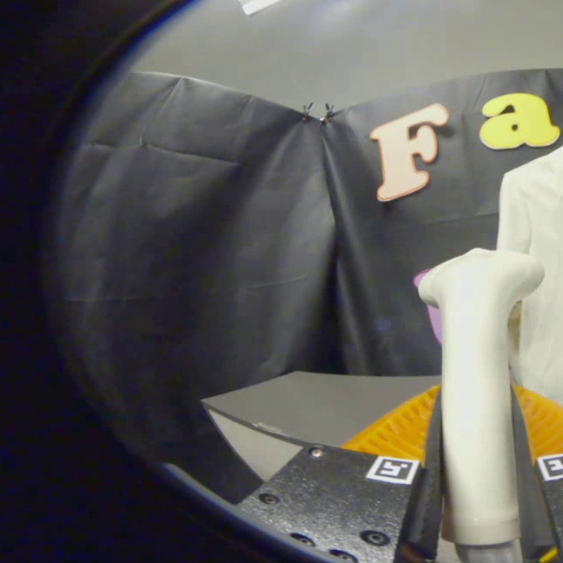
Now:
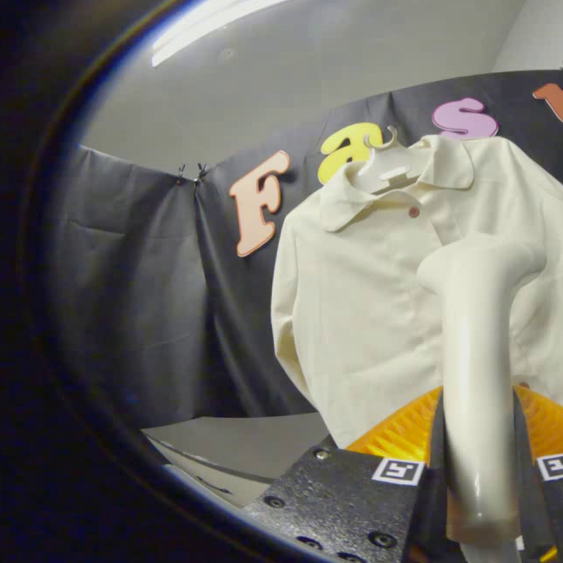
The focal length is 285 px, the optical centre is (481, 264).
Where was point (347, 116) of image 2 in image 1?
[505, 84]
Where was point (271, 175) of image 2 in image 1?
[426, 126]
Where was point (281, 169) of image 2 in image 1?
[439, 122]
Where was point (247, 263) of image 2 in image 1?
[387, 208]
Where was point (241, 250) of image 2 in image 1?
[383, 195]
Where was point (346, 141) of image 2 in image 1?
[509, 108]
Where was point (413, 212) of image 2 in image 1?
out of view
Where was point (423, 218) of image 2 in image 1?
out of view
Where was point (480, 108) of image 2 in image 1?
out of view
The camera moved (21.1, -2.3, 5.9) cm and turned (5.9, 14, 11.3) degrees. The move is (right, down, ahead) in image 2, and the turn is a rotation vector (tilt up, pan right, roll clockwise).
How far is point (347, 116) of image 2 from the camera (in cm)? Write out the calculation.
Match in image 1: (505, 84)
Lens distortion: too large to triangulate
Estimated depth ≈ 75.5 cm
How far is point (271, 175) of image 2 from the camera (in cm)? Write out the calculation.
Match in image 1: (426, 126)
Lens distortion: too large to triangulate
Estimated depth ≈ 64.8 cm
